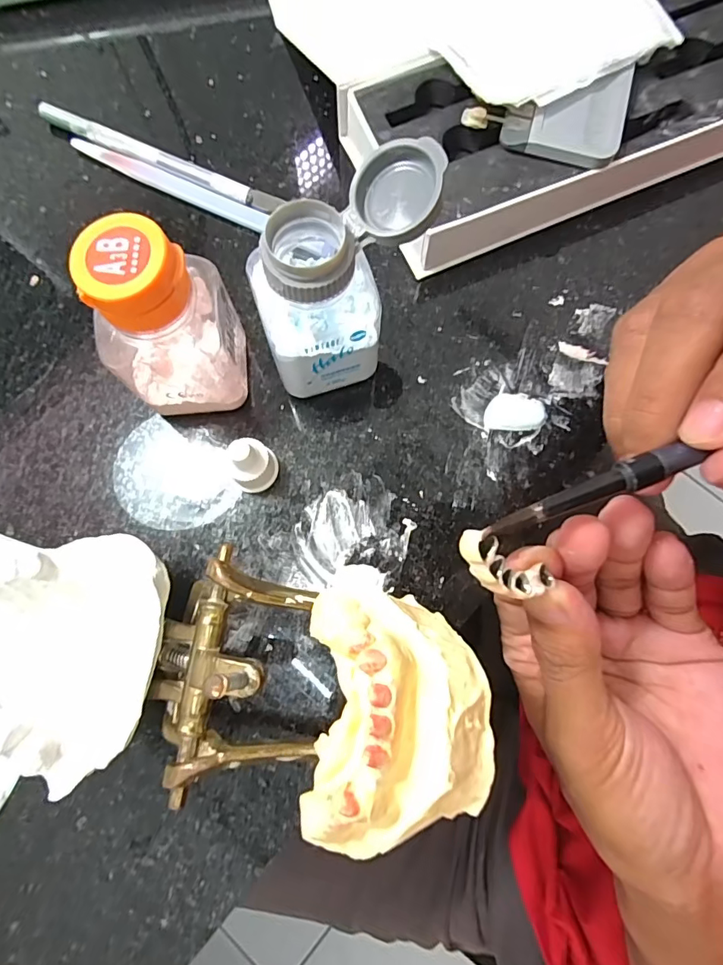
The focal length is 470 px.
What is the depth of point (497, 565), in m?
0.124
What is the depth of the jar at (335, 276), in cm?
17.1
